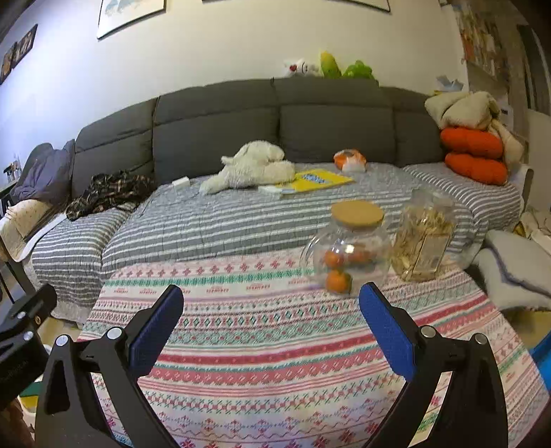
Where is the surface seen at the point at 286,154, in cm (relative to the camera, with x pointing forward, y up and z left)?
(90.1, 29.7, -4.8)

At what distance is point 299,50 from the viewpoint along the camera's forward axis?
0.902 meters

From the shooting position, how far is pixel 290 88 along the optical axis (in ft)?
2.916

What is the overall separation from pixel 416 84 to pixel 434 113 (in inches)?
14.25

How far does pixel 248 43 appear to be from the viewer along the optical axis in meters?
0.863

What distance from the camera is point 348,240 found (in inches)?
12.01

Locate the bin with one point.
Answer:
(29, 400)

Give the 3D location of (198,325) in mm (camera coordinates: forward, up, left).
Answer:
(293, -155, 117)

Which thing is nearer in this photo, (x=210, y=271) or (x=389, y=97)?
(x=210, y=271)

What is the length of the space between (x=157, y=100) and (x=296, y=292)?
110.4 centimetres

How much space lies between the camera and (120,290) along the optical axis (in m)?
0.349

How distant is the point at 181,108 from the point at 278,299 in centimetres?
94.1

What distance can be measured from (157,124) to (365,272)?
101.9 cm

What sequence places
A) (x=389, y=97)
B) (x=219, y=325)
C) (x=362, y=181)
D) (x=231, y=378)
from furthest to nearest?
(x=389, y=97) > (x=362, y=181) > (x=219, y=325) > (x=231, y=378)

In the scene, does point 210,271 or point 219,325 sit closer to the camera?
point 219,325

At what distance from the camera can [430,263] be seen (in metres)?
0.311

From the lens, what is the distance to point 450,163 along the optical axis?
31.13 inches

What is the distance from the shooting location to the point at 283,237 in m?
0.453
